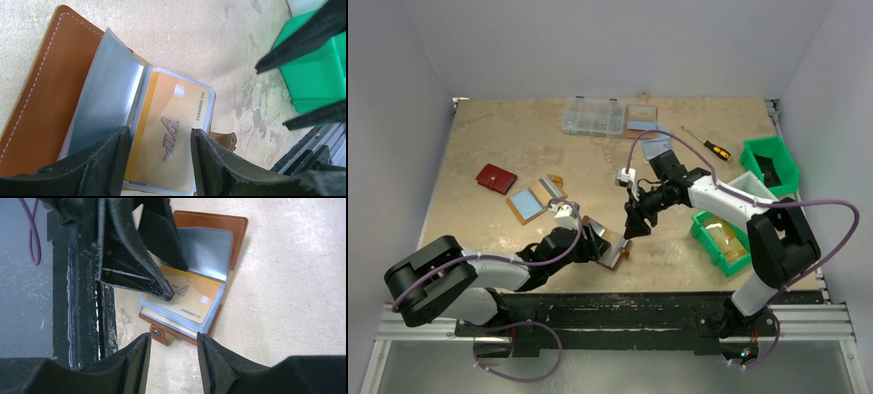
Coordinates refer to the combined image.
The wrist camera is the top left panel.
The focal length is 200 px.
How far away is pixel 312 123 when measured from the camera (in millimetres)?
125

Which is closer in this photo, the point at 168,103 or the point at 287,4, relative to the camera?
the point at 168,103

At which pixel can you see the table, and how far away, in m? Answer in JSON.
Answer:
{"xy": [179, 25], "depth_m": 0.199}

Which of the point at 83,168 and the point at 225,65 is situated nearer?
the point at 83,168

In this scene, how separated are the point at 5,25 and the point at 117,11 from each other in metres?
0.074

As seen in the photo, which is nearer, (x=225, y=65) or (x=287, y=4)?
(x=225, y=65)

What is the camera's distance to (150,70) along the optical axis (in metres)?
0.159

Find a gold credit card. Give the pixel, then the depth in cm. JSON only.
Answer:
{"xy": [174, 121], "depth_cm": 15.8}

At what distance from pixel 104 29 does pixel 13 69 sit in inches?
2.59

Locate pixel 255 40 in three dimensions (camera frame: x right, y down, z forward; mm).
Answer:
(120, -83, 291)

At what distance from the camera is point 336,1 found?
0.393ft

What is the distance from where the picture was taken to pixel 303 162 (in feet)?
1.248

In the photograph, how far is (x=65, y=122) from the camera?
121mm

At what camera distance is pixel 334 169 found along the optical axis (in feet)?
1.180

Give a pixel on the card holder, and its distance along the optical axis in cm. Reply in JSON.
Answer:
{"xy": [32, 102], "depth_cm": 11.1}

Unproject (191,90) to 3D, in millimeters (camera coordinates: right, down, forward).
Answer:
(15, -6, 167)

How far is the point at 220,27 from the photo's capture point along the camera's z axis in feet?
0.793

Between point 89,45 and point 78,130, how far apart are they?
5.6 cm

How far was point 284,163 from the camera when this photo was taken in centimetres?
33.7

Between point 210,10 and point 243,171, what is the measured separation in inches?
8.11
